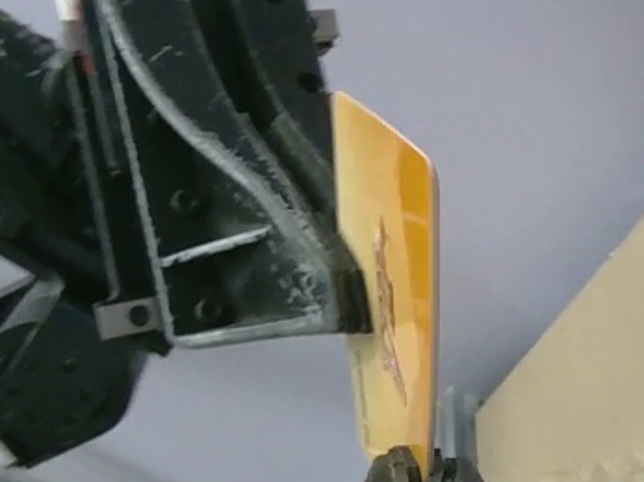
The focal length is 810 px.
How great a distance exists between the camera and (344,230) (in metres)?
0.168

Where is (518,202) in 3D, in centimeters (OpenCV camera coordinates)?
(14.6, -2.8, 58.4)

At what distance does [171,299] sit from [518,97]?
38.3cm

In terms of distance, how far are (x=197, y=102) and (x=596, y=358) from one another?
0.375 metres

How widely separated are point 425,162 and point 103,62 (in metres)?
0.139

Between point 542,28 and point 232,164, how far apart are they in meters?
0.380

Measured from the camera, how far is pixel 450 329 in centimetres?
66.0

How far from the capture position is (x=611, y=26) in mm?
503

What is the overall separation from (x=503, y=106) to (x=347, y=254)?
413mm

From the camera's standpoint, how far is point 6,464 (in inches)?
13.47

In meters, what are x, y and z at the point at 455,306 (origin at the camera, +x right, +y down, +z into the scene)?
(0.110, 0.054, 0.647)

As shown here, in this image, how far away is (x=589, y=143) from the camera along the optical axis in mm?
548

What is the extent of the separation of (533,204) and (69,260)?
14.50 inches

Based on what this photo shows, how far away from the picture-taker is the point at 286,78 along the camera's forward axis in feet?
0.714

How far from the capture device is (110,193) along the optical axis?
23.7 centimetres

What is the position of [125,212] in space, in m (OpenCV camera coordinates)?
(-0.054, -0.008, 0.237)

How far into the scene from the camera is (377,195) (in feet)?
0.465

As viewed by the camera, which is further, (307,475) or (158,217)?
(307,475)

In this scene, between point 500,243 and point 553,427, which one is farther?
point 500,243

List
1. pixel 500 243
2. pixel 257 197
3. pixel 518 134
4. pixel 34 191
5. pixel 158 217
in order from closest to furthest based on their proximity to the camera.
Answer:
pixel 257 197 → pixel 158 217 → pixel 34 191 → pixel 518 134 → pixel 500 243

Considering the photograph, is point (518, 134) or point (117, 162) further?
point (518, 134)

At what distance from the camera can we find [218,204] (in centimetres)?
21.7

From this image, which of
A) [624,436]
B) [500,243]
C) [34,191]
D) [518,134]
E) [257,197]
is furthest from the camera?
[500,243]
